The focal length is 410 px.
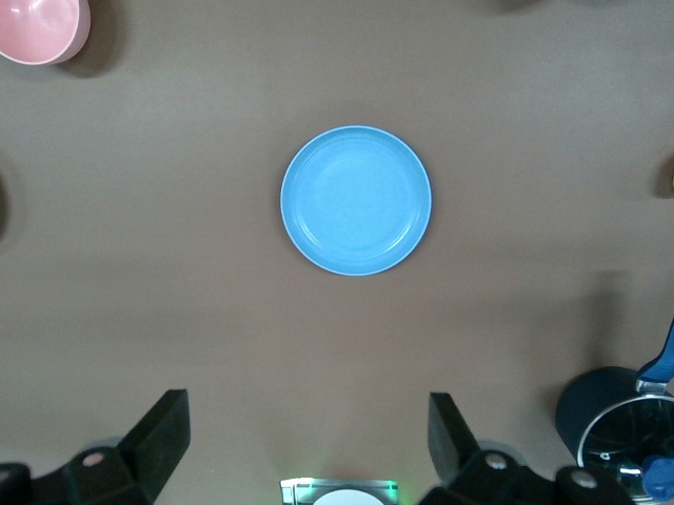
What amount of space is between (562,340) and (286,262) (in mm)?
423

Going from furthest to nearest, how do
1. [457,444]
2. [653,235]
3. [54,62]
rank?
[653,235] > [54,62] > [457,444]

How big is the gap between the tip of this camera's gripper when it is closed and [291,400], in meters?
0.516

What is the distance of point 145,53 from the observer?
20.90 inches

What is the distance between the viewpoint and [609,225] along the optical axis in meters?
0.554

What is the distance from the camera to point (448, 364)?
617 mm

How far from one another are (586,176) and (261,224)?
17.54 inches

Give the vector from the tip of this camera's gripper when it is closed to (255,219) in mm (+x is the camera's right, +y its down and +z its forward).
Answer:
(-108, -109, 414)

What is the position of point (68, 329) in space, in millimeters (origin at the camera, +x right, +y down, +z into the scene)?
(-426, 119, 635)

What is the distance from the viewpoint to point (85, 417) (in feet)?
2.206

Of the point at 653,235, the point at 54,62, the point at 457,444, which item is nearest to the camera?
the point at 457,444

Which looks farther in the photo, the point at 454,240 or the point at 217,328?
the point at 217,328

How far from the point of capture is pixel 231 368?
2.090ft

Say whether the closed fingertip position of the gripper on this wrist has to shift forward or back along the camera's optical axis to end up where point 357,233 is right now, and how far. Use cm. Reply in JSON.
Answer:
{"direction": "forward", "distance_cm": 40.2}

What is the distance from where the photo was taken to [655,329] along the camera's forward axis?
58.7cm

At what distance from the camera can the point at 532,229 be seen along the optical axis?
0.561 meters

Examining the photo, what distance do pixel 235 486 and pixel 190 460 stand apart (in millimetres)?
90

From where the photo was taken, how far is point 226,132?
550 mm

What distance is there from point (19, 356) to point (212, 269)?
0.362 meters

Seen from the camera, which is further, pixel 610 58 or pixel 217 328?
pixel 217 328

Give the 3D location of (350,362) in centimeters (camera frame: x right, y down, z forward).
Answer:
(1.6, 16.6, 62.4)

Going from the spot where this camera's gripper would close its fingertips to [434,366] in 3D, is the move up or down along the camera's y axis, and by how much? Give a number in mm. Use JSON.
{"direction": "down", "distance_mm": 112}

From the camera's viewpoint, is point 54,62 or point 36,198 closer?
point 54,62

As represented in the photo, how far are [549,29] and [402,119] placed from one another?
20.6 centimetres

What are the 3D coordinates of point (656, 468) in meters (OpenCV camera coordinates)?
(0.409, 0.277, 0.523)

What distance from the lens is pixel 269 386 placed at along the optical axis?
64.1cm

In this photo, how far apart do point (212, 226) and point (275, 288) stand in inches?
5.01
